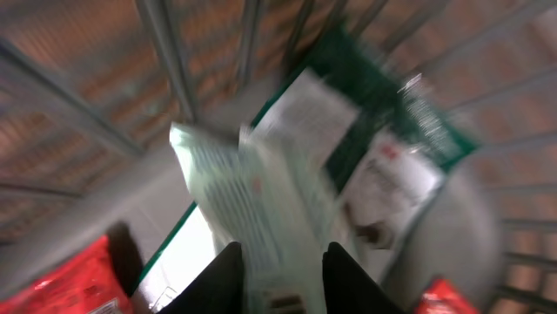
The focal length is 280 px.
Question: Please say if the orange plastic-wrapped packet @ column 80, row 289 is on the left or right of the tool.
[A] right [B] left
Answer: B

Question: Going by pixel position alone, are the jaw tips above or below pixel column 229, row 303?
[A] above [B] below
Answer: A

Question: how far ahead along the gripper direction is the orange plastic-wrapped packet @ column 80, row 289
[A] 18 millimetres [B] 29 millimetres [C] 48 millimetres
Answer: A

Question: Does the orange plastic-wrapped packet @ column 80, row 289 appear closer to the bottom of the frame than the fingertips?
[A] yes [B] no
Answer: A

